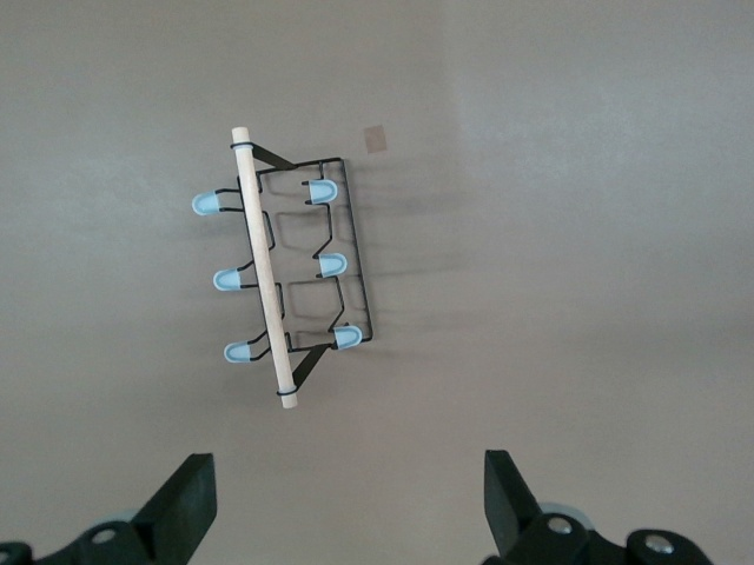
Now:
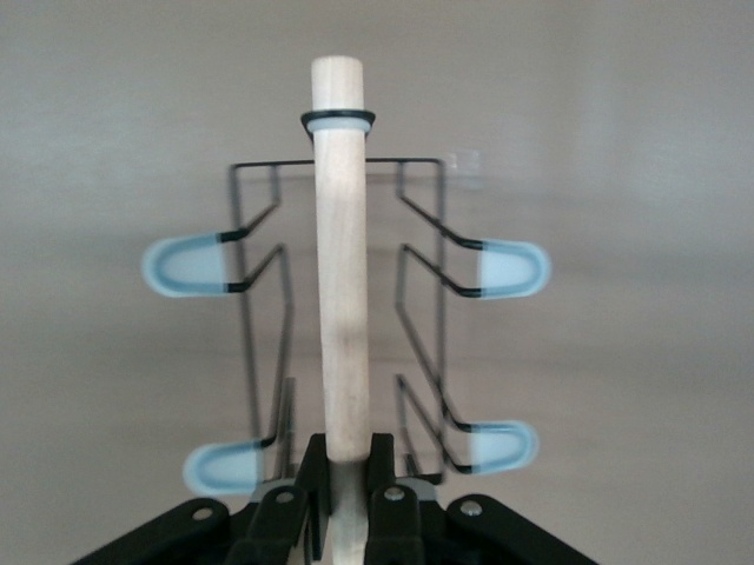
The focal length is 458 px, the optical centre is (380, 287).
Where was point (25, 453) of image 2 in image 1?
[120, 371]
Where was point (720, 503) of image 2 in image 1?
[590, 342]
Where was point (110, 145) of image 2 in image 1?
[154, 158]
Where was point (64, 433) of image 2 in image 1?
[143, 353]
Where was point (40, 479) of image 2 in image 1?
[131, 388]
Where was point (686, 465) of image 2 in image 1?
[561, 318]
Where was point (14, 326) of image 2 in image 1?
[106, 284]
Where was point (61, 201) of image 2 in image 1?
[128, 198]
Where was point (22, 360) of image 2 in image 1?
[113, 307]
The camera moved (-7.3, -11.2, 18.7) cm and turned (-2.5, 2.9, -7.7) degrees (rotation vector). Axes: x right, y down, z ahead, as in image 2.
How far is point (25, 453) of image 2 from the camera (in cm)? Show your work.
Match in image 1: (120, 371)
Lens distortion: small
Without the rotation = (120, 371) rotated by (2.5, -2.9, 7.7) degrees = (82, 315)
Parallax in y = 315 - 453 = -138 px
Pixels from centre = 315 - 287 = 28 px
Depth = (focal length · move down - pixels from centre · move ahead) / parallax = (458 · (-11.2) - 28 · 18.7) / (-138) = (-5129.6 - 523.6) / (-138) = -5653.2 / (-138) = 41.0 cm
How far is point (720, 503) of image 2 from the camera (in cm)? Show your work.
Match in image 1: (590, 342)
Lens distortion: small
Without the rotation = (590, 342) rotated by (2.5, -2.9, 7.7) degrees = (554, 346)
Parallax in x = 554 - 720 = -166 px
Pixels from centre = 554 - 380 = 174 px
Depth = (focal length · move right - pixels from centre · move ahead) / parallax = (458 · (-7.3) - 174 · 18.7) / (-166) = (-3343.4 - 3253.8) / (-166) = -6597.2 / (-166) = 39.7 cm
